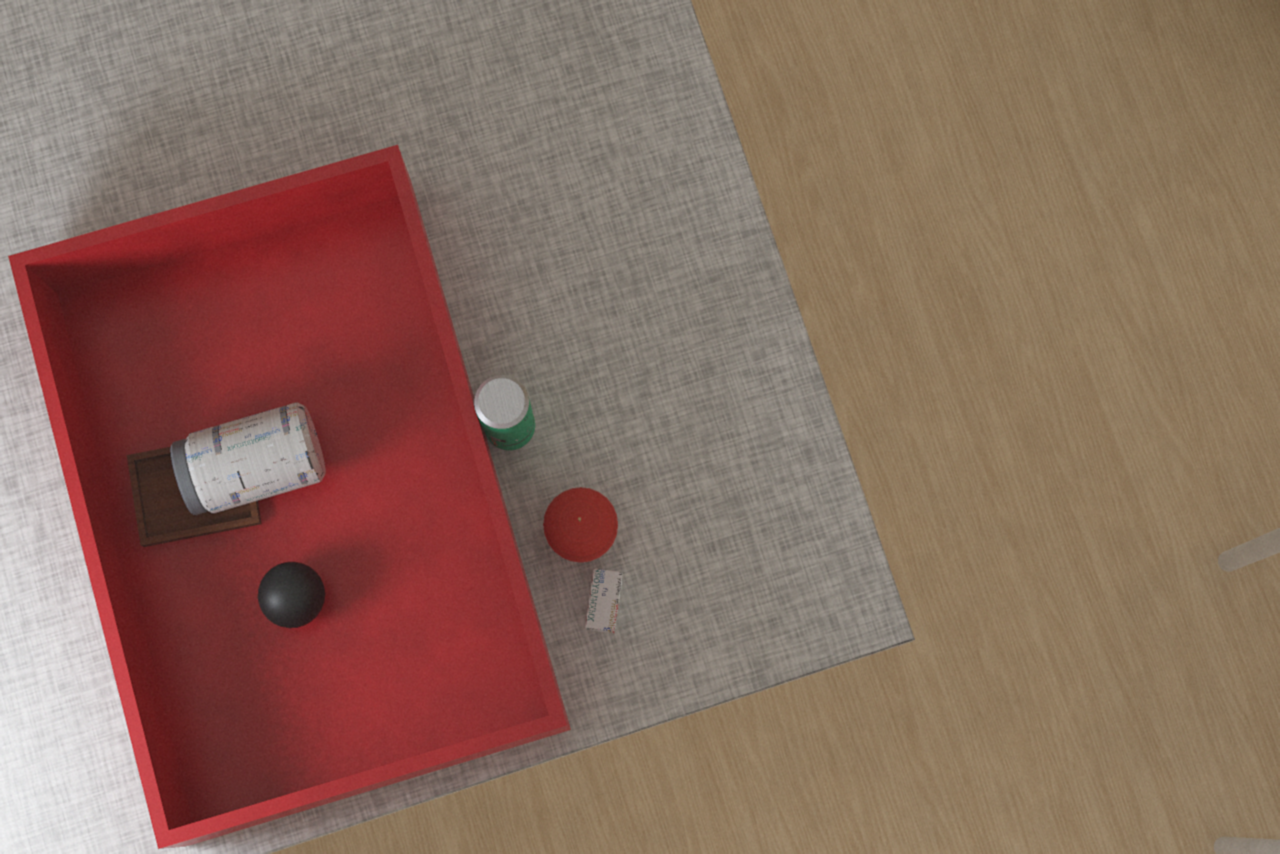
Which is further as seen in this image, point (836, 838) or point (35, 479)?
point (836, 838)

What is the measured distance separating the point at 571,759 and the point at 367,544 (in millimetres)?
736

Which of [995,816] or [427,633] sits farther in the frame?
[995,816]

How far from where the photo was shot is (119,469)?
6.923ft

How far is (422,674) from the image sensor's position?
2.073 m

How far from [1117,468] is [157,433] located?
1.339 metres

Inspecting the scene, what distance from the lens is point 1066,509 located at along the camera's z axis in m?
2.793

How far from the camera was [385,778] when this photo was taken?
1.939m

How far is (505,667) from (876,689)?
0.819 m

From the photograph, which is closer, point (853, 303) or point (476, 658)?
point (476, 658)

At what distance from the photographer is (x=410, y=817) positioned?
2.717 metres

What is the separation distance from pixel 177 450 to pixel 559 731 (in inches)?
18.49

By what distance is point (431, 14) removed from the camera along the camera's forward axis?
7.228 ft

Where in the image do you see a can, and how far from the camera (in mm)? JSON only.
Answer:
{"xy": [505, 412], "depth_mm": 1988}

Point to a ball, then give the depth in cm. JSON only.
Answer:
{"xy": [291, 594], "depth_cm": 202.1}

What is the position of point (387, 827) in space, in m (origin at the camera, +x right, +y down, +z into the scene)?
(-0.334, 0.529, 2.715)

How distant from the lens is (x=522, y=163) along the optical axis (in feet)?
7.129

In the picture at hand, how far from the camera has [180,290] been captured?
84.43 inches

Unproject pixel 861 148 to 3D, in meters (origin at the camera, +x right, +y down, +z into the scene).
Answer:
(0.311, -0.391, 2.885)
